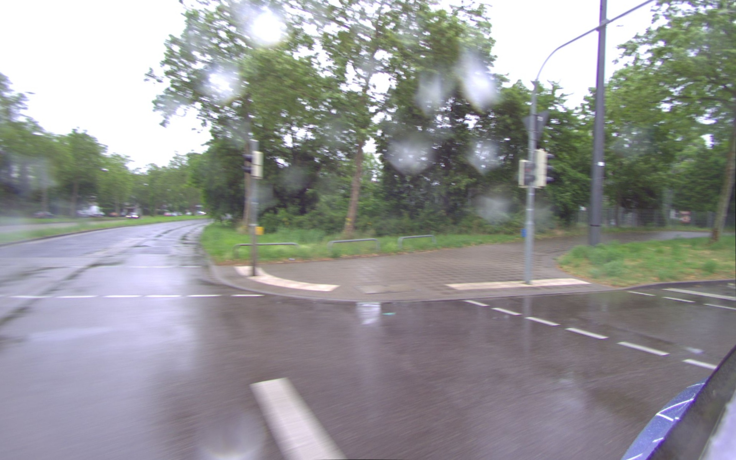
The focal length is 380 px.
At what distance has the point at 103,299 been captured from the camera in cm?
650

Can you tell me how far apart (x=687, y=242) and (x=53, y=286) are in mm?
21202

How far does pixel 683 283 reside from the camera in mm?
9639

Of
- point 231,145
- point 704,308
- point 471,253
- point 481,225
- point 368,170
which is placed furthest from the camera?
point 368,170

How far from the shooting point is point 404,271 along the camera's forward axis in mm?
9975

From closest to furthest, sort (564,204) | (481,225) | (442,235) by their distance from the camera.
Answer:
1. (442,235)
2. (481,225)
3. (564,204)

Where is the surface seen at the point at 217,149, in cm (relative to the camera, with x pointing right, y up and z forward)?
(-1100, 556, 2883)

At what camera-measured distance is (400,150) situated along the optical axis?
21.6 metres

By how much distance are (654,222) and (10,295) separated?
108 feet

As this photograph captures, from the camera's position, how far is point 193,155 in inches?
1377

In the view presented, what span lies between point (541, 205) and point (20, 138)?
53543 millimetres

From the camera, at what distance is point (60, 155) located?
43.3 meters

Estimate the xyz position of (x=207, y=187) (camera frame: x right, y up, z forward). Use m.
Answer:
(-13.40, 3.13, 32.76)

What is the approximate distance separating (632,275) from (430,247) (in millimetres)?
6478

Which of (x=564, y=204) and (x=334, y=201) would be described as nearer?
(x=564, y=204)

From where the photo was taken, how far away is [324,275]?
30.8 feet

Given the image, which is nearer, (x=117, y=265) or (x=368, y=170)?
(x=117, y=265)

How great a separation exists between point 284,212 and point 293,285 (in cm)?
1721

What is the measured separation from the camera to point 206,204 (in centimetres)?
3552

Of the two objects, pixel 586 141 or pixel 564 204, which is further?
pixel 586 141

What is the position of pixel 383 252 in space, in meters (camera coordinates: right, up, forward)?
(0.70, -0.92, 13.33)

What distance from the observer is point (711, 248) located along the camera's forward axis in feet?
48.9

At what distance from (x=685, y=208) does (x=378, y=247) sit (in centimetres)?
2802
